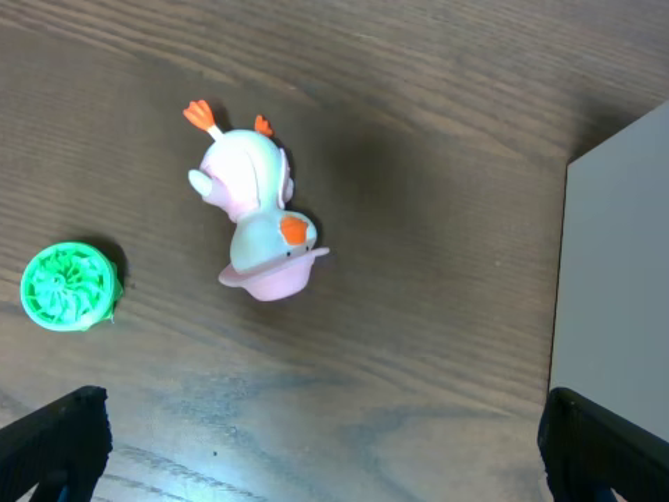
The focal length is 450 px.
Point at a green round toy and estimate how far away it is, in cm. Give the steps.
Pixel: (71, 290)
Endpoints: (71, 243), (71, 331)
Apparent size = 331 - 243 = 88 px
Actual size ~ 5.1 cm
Depth = focal length * actual size / apparent size = 450 * 5.1 / 88 = 26.1 cm
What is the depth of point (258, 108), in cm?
32.5
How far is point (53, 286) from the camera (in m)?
0.26
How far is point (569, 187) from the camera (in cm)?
33.1
